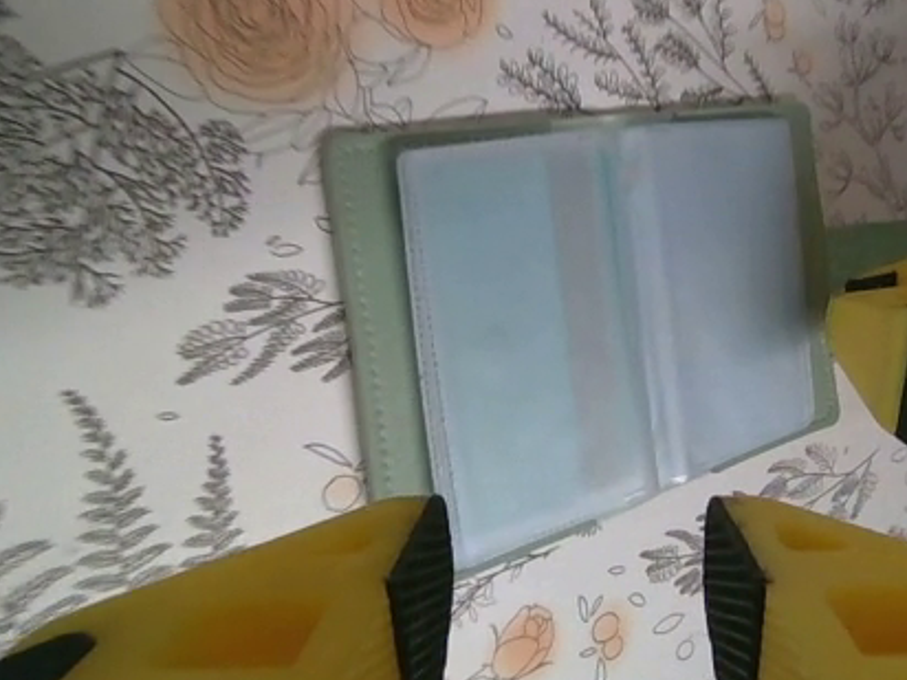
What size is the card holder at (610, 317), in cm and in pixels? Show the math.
Actual size ≈ 9.9 cm
Edge pixels: (590, 127), (633, 503)
Apparent size = √((633 - 590)² + (503 - 127)²) = 378 px
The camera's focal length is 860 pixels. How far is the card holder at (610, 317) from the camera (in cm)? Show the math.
Distance = focal length × actual size / apparent size = 860 × 9.9 / 378 = 22.5 cm
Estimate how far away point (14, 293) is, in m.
0.151
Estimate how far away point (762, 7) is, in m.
0.269
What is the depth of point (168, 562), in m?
0.165
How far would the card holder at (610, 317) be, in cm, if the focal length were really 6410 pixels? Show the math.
Distance = focal length × actual size / apparent size = 6410 × 9.9 / 378 = 167.9 cm
